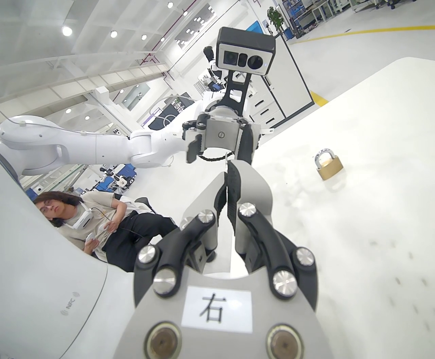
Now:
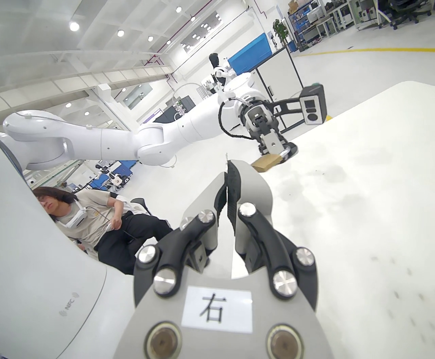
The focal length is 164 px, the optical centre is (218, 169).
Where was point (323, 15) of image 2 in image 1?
[318, 0]
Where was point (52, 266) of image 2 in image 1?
[51, 267]
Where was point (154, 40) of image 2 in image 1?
[147, 39]
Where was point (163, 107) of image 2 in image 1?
[162, 105]
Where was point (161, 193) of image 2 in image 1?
[165, 192]
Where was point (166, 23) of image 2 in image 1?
[158, 20]
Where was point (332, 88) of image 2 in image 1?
[331, 74]
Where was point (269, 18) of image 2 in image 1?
[263, 6]
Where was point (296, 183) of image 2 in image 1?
[293, 172]
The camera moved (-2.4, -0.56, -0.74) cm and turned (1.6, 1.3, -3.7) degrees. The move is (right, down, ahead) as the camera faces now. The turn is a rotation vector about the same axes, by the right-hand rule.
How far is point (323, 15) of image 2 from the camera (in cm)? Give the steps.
Same point in image 1: (318, 0)
Lens distortion: too large to triangulate
Depth ≈ 382.8 cm
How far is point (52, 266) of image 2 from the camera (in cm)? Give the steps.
Same point in image 1: (51, 267)
Lens distortion: too large to triangulate
Depth ≈ 25.8 cm
